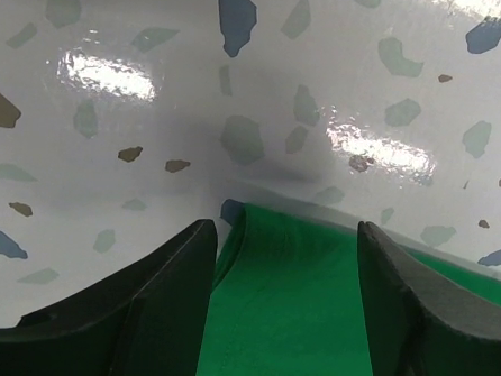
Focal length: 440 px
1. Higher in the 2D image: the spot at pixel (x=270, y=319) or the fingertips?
the fingertips
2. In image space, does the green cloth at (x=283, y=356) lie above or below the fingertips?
below
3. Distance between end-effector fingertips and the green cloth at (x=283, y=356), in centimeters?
8.3 cm
